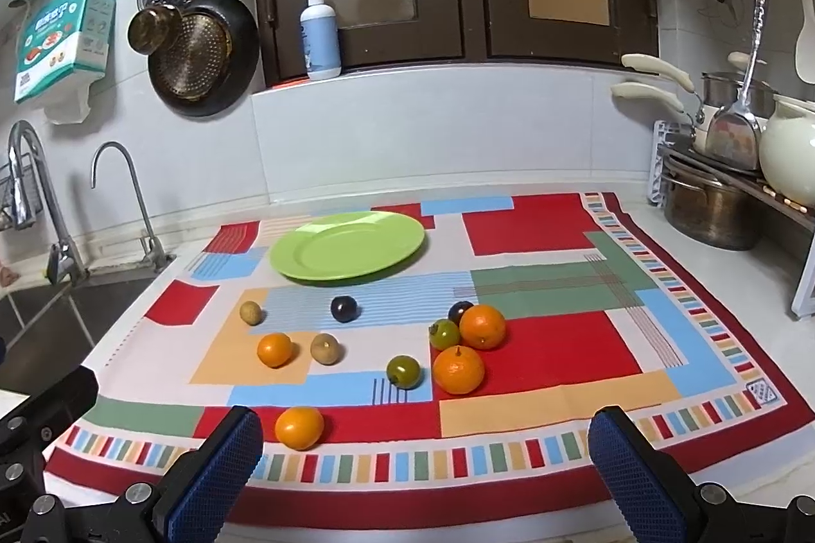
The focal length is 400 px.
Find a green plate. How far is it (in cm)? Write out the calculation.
Position in the image: (336, 247)
Edges: (270, 259), (424, 231)
Apparent size = √((424 - 270)² + (259 - 231)²) = 157 px
True size ≈ 21.8 cm
Distance from the camera = focal length × true size / apparent size = 400 × 21.8 / 157 = 55.5 cm
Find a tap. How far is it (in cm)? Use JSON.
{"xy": [150, 244], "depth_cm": 58.8}
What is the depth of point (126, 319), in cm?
43.9
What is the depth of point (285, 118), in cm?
58.9
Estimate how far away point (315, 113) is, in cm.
58.9
